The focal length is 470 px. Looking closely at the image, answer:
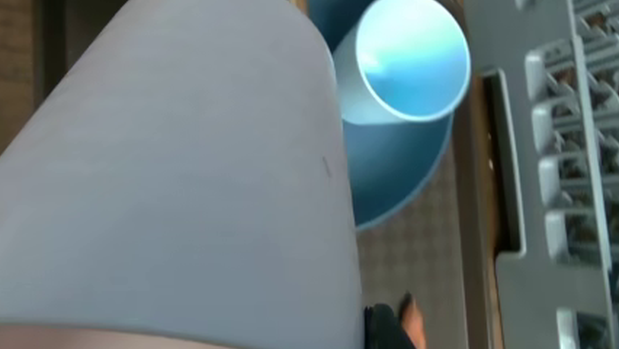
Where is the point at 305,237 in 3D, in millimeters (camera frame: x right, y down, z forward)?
(0, 11, 86)

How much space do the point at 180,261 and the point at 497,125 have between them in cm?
34.7

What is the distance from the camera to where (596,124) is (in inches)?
15.96

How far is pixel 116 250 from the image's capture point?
7.1cm

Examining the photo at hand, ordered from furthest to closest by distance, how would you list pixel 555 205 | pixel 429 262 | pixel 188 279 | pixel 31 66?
pixel 429 262 → pixel 555 205 → pixel 31 66 → pixel 188 279

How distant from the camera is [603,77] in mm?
413

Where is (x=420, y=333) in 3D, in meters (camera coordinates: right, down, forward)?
(0.082, 0.117, 0.343)

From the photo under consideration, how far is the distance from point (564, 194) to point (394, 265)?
0.134 m

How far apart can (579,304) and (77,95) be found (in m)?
0.335

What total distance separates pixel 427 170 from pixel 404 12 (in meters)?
0.102

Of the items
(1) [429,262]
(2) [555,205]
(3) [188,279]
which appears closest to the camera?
(3) [188,279]

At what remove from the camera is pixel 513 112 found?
1.151 feet

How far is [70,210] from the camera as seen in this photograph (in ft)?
0.248

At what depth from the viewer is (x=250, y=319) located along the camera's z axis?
0.070m

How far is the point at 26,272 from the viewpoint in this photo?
69mm

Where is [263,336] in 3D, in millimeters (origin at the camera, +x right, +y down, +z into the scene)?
(-6, 23, 69)

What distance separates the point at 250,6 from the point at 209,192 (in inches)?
2.25

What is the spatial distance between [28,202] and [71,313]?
2.4 centimetres

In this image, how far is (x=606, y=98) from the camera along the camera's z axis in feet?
1.341

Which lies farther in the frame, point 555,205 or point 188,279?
point 555,205

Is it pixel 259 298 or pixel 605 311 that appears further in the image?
pixel 605 311

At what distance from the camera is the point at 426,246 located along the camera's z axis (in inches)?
14.25

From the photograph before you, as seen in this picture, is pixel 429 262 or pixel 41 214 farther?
pixel 429 262
